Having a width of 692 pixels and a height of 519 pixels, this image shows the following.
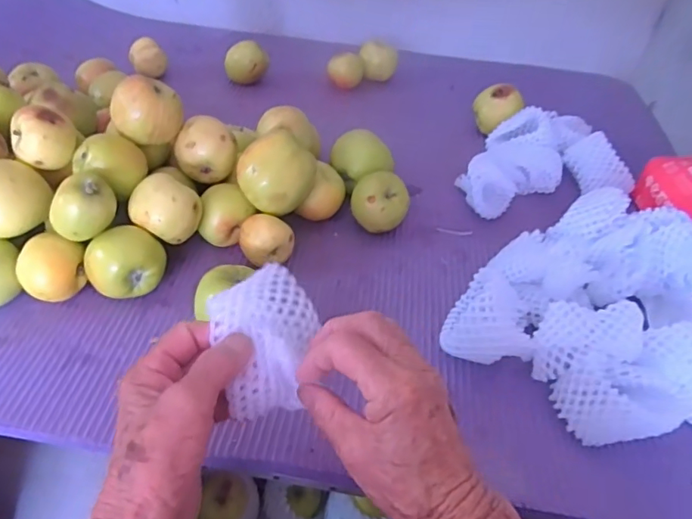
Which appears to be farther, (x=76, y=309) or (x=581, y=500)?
(x=76, y=309)

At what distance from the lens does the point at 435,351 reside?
459mm

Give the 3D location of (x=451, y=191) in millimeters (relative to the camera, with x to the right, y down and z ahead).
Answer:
(127, -83, 627)

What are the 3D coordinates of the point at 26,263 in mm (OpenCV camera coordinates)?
(-273, 4, 423)

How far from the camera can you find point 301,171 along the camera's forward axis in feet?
1.60

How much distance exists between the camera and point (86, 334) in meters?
0.43

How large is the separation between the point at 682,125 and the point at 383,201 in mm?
476

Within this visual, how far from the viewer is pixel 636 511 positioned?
36.9cm

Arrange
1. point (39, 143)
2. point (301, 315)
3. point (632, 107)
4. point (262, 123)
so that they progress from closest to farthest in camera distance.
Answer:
1. point (301, 315)
2. point (39, 143)
3. point (262, 123)
4. point (632, 107)

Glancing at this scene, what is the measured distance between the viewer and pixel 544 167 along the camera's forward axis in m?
0.63

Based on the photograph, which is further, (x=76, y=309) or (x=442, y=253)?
(x=442, y=253)

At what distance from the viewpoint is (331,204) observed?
1.807 ft

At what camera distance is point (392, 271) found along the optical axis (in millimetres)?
525

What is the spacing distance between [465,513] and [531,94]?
2.405 ft

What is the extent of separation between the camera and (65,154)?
44.9cm

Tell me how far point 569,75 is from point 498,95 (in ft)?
0.64

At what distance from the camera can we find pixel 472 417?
418 mm

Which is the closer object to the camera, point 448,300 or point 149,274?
point 149,274

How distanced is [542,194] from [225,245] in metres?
0.38

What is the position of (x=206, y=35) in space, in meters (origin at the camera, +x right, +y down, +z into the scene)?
(-0.243, -0.386, 0.874)

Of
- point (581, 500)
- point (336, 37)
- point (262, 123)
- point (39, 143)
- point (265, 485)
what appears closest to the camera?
point (581, 500)

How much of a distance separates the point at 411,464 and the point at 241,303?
13.1cm

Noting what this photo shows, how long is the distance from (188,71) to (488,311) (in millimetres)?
627
